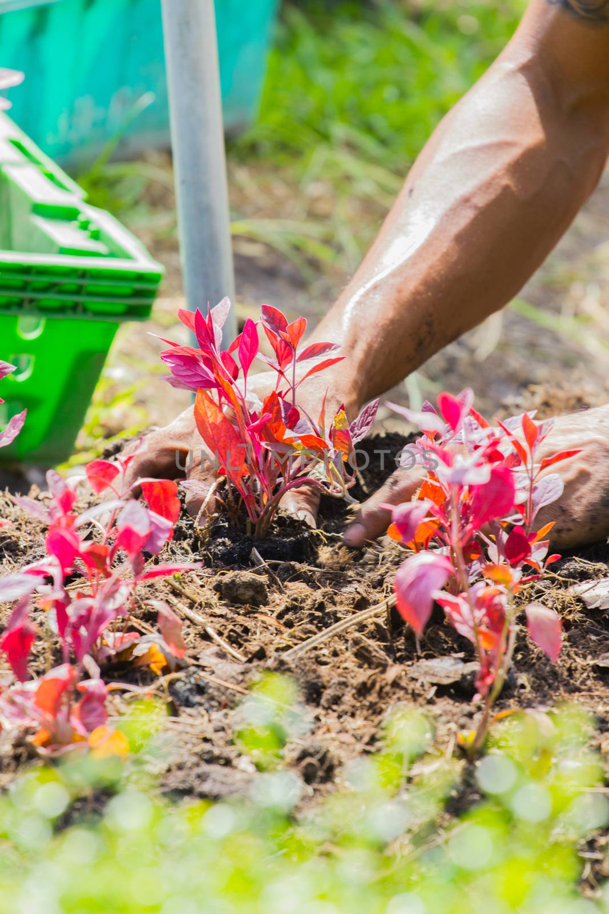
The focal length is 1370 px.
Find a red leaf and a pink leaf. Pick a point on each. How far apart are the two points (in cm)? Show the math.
Red leaf: at (220, 436), depth ≈ 97.7 cm
Pink leaf: at (420, 586), depth ≈ 78.0 cm
Offset in the image plane ≈ 15.4 cm
Depth offset = 97.7 − 78.0 = 19.7 cm
Total distance = √(offset in the image plane² + depth offset²) = √(15.4² + 19.7²) = 25.0 cm
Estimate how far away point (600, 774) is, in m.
0.84
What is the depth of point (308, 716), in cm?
87.4
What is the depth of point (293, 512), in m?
1.05
